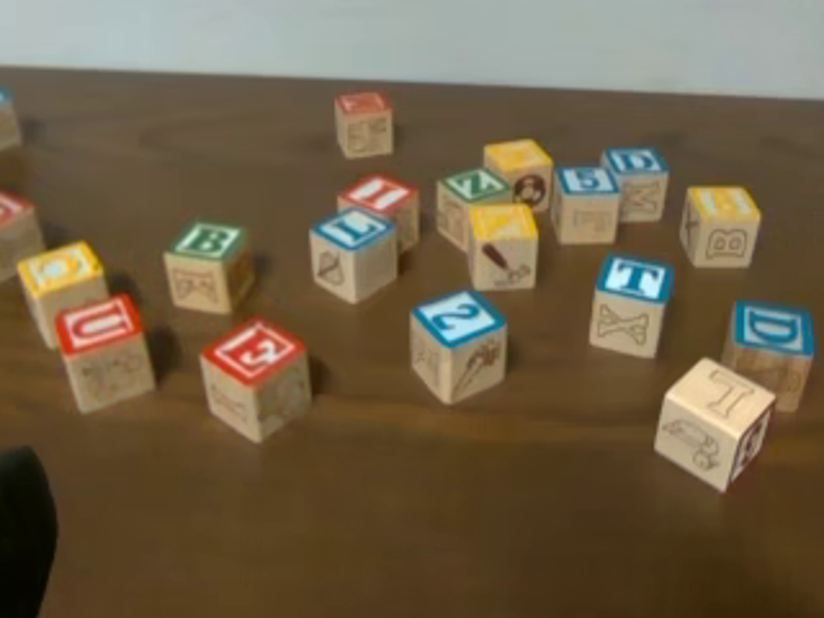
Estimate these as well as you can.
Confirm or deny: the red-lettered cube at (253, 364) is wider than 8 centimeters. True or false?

false

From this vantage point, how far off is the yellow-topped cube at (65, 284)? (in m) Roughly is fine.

Depth: 0.35 meters.

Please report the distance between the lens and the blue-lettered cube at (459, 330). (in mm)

The blue-lettered cube at (459, 330) sits about 331 millimeters away.

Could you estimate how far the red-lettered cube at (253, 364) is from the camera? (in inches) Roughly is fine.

Depth: 12 inches.

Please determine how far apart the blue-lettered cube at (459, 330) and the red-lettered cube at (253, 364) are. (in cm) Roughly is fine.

Estimated: 8 centimeters.

